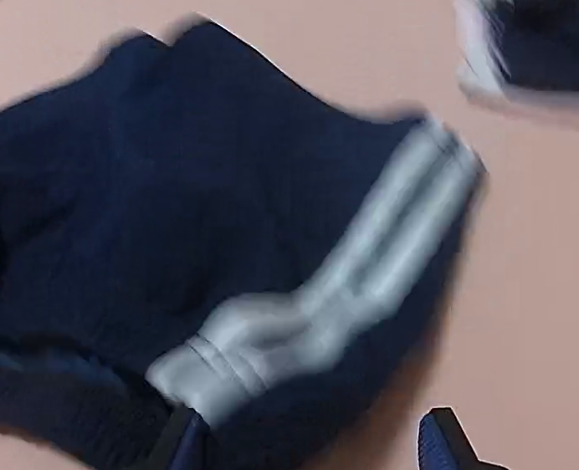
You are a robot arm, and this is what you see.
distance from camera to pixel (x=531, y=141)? about 28.9 cm
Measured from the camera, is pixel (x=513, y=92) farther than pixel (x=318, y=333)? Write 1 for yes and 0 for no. 1
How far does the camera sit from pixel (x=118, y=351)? about 19.3 cm
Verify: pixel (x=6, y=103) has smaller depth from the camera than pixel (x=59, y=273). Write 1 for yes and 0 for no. 0
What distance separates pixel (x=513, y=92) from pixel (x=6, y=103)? about 36.8 cm
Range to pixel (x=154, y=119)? about 27.2 cm
